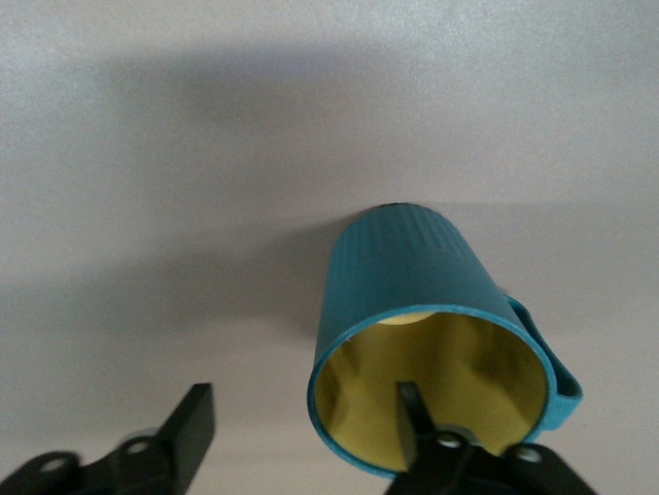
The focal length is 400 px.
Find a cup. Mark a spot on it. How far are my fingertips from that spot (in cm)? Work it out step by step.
Where the fingertips would meet: at (305, 394), depth ≈ 16.4 cm
Cup: at (412, 278), depth ≈ 13.7 cm
Ahead = object depth - fingertip depth = 13.7 - 16.4 = -2.7 cm
Right of the fingertips ≈ 3.8 cm
Down from the fingertips ≈ -5.0 cm
Distance = √(ahead² + right² + down²) = √((-2.7)² + 3.8² + (-5.0)²) = 6.8 cm
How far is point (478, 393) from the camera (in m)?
0.168
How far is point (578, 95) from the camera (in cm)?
17.5
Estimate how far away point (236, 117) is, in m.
0.187
